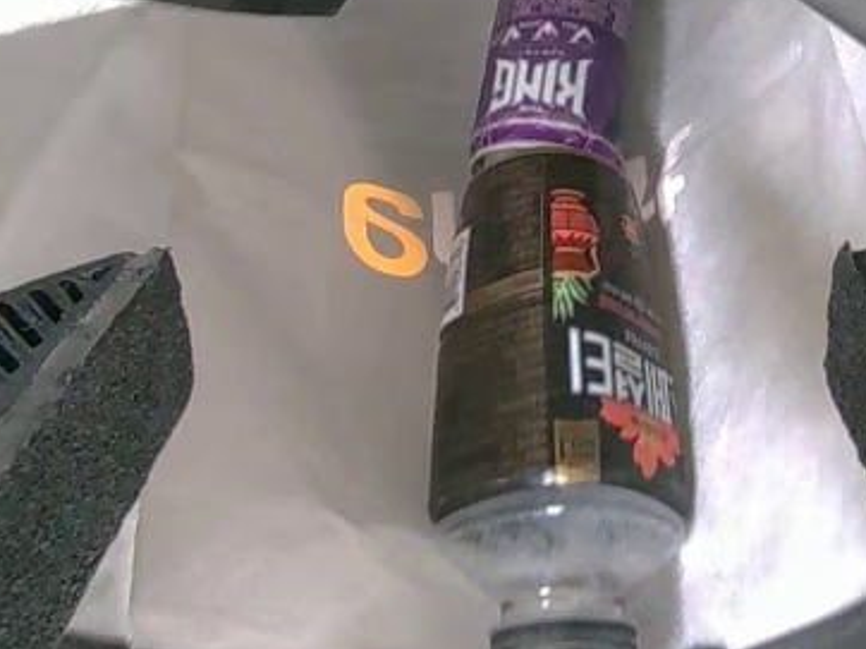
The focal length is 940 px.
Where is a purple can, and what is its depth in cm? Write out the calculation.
Position in the image: (551, 94)
Edges: (494, 28), (625, 41)
Size in the image = √((625 − 494)² + (41 − 28)²) = 132 px
Actual size ≈ 4.8 cm
Distance = focal length × actual size / size in the image = 940 × 4.8 / 132 = 34.2 cm
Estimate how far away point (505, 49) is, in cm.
33.6
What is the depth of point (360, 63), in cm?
37.9
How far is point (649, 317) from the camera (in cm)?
28.8
